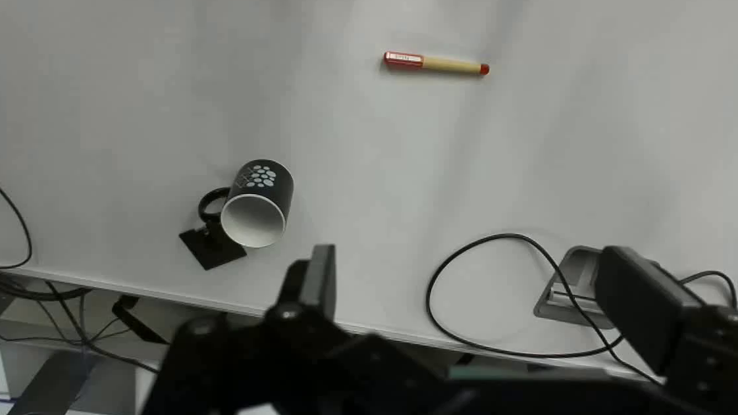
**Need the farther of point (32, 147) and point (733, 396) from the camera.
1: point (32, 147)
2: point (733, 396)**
1

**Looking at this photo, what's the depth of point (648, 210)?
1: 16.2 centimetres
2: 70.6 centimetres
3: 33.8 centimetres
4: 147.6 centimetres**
2

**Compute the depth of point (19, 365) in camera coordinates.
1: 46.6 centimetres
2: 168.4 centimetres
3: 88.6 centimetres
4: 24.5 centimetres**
3

